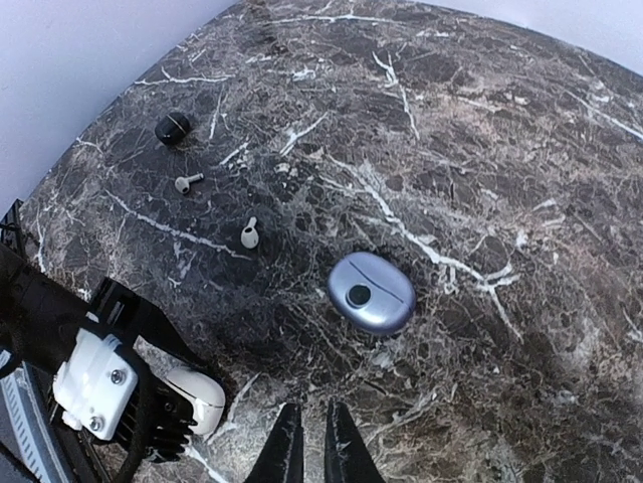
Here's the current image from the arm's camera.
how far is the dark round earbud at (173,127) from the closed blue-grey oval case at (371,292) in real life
33.2 cm
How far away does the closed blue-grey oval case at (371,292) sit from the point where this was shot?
21.7 cm
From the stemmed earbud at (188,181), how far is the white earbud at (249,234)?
13.1 cm
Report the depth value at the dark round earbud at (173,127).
39.7 cm
